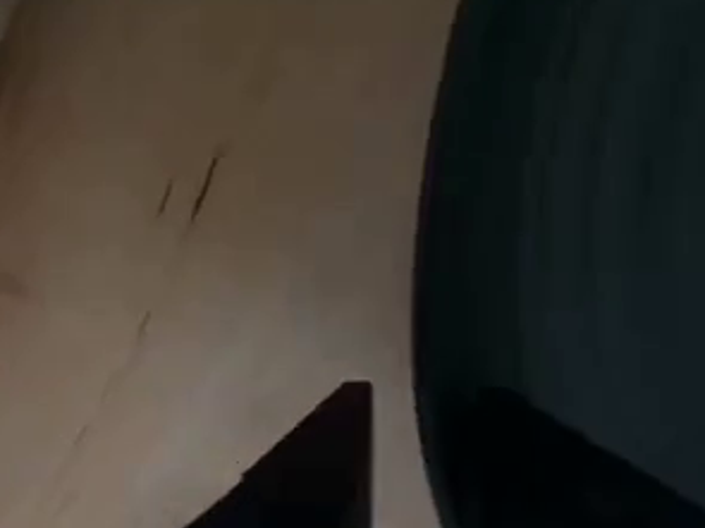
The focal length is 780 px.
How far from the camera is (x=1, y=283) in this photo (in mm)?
111

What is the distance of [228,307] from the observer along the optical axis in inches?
4.66

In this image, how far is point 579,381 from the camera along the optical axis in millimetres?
114

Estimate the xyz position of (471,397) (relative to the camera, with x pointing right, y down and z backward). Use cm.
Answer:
(1.6, 1.7, -10.0)

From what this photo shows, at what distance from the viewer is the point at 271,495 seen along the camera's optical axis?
7.0 centimetres

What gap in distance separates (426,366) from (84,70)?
0.193 feet

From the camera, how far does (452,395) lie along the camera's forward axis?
0.339ft

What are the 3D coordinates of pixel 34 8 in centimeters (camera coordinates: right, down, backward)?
(-3.9, -3.1, -9.5)

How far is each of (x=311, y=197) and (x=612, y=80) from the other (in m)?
0.044

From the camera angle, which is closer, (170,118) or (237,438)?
(170,118)

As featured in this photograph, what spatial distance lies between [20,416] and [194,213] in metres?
0.045

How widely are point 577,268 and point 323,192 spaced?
3.8 cm

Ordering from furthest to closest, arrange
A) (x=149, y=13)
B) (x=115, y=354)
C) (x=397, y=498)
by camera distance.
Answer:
(x=397, y=498), (x=115, y=354), (x=149, y=13)

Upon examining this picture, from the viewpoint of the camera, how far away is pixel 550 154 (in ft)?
0.337

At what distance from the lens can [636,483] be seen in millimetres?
72

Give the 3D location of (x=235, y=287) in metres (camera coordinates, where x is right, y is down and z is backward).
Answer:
(-0.018, 0.004, -0.117)

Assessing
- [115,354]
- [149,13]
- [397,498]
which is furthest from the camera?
[397,498]

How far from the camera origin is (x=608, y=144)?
10.4 centimetres

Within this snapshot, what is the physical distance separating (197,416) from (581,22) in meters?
0.083

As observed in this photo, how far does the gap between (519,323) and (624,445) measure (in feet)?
0.096

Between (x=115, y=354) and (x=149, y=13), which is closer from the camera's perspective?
(x=149, y=13)

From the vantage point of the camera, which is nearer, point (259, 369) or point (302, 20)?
point (302, 20)

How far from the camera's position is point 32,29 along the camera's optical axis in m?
0.096
